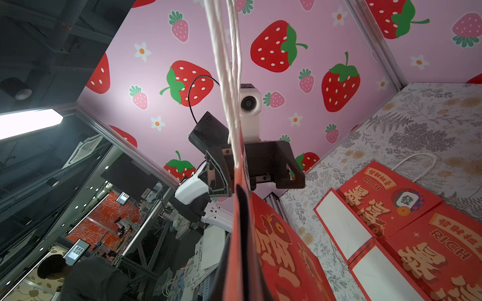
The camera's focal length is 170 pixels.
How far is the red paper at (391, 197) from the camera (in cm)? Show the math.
Actual span ~ 19.8 cm
Edge pixels: (365, 167), (411, 221)
Span in pixels = sqrt((411 - 365)**2 + (221 - 167)**2) = 71 px
Depth = focal length * actual span / span in pixels = 170 * 19.8 / 71 = 47.4 cm
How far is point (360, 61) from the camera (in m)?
0.700
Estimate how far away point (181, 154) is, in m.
0.801
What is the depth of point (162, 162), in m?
0.810
